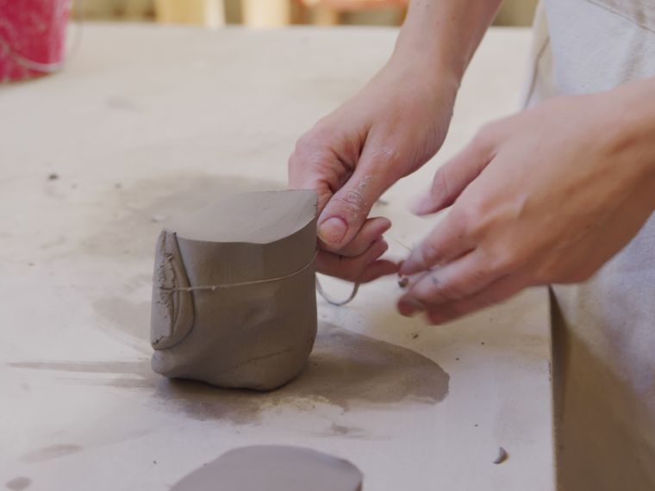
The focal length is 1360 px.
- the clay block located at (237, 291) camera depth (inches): 28
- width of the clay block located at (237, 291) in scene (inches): 4
